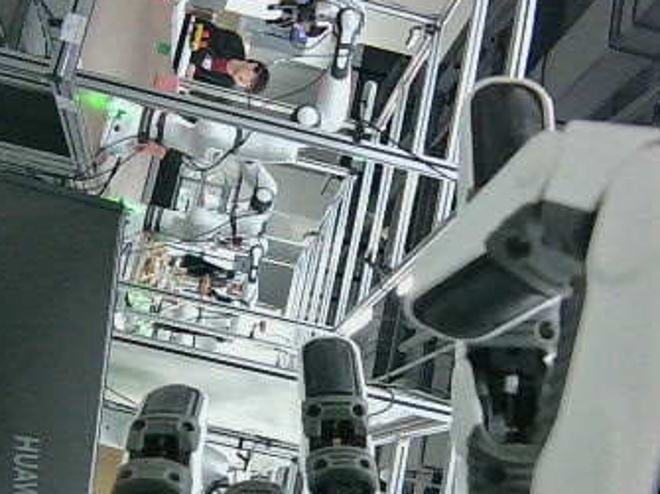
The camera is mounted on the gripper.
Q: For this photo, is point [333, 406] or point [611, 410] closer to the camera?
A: Point [611, 410].
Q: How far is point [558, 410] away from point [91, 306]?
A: Around 490 millimetres.
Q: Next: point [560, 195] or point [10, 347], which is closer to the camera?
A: Point [560, 195].
